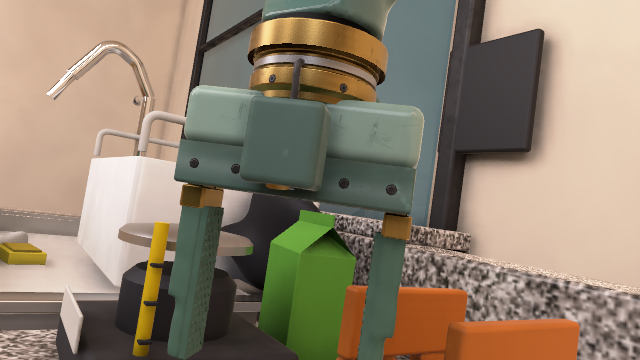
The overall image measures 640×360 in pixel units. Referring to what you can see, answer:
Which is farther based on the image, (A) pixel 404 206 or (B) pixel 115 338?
(B) pixel 115 338

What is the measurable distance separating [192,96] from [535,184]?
641 millimetres

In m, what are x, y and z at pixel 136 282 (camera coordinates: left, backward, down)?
(0.164, -0.404, 0.092)

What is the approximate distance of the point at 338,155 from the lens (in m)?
0.200

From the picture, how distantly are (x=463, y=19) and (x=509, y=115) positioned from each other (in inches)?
8.86

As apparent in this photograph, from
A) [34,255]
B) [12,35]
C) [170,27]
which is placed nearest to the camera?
[34,255]

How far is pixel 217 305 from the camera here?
0.420 metres

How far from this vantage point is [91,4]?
2.315 m

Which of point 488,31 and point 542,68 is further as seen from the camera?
point 488,31

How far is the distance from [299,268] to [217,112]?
0.978 ft

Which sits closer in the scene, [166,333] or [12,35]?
[166,333]

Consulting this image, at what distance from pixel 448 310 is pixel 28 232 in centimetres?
170.9

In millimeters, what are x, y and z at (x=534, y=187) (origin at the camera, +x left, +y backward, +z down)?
(-339, -712, 12)

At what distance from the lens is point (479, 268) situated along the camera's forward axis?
543 mm

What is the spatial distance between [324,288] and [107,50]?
1.053 meters

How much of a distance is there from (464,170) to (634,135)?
0.897 ft

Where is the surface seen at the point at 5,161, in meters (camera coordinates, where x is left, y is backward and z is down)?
(1.484, -2.130, -0.087)

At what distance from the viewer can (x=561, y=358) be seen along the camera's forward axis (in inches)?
10.14

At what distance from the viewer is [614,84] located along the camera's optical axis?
2.099ft

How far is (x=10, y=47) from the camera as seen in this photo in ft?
6.980

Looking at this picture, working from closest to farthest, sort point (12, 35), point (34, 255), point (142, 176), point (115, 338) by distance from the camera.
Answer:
point (115, 338) < point (142, 176) < point (34, 255) < point (12, 35)

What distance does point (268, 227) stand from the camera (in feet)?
2.405

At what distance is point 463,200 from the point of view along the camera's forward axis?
32.22 inches
